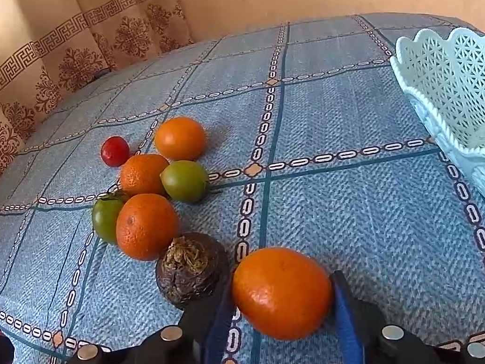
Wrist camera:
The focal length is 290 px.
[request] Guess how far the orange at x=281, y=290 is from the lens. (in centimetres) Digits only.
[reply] 10.2
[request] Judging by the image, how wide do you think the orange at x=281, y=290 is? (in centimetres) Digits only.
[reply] 4.0
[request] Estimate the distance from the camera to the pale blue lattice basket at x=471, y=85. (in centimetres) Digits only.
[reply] 16.9
